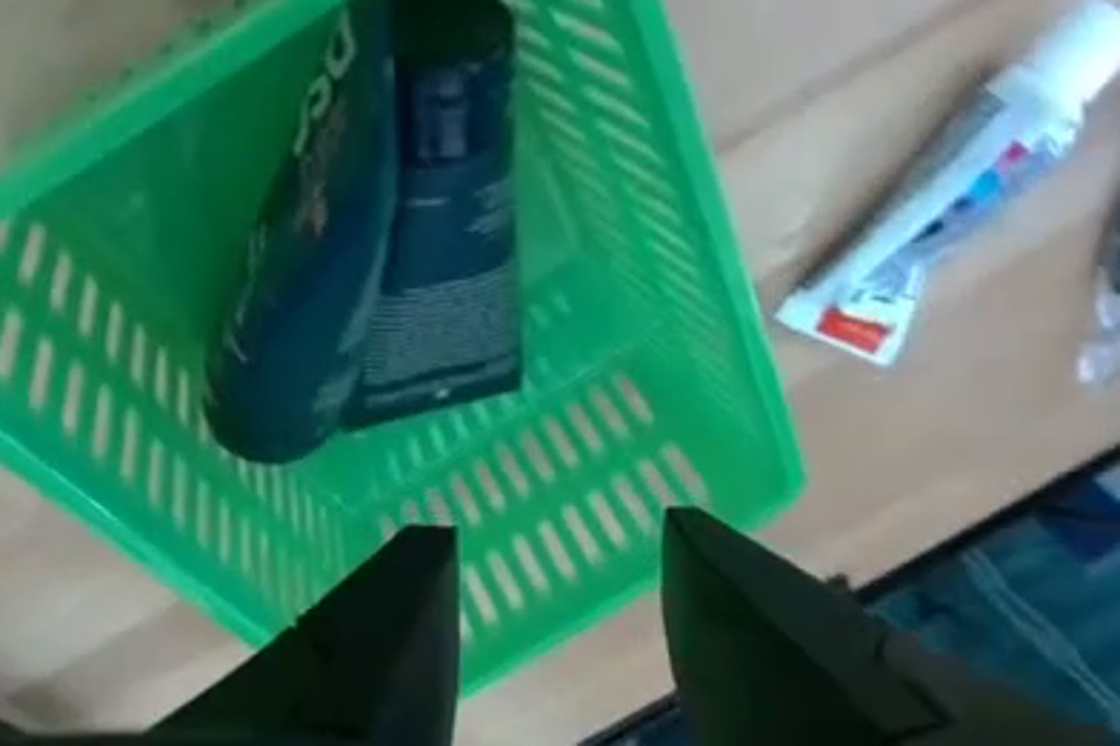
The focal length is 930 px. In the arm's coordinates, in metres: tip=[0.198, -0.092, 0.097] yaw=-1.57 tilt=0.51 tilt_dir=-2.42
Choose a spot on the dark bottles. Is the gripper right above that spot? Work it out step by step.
Dark bottles: at (378, 227)
Where the gripper would land: (386, 234)
Offset right in the picture ≈ -0.001 m
Offset up in the picture ≈ 0.001 m
Picture right, in the arm's axes = (cos(yaw), sin(yaw)) = (cos(-1.57), sin(-1.57)) = (0.001, -1.000)
Picture up, in the arm's axes = (-sin(yaw), cos(yaw)) = (1.000, 0.001)
Move = offset right · picture right + offset up · picture up = -0.001 · (0.001, -1.000) + 0.001 · (1.000, 0.001) = (0.001, 0.001) m
Target = tip + move = (0.198, -0.092) + (0.001, 0.001) = (0.199, -0.091) m
Distance to move = √(0.001² + 0.001²) = 0.001 m
Lined up (within 0.02 m)? 0.001 < 0.02, so yes
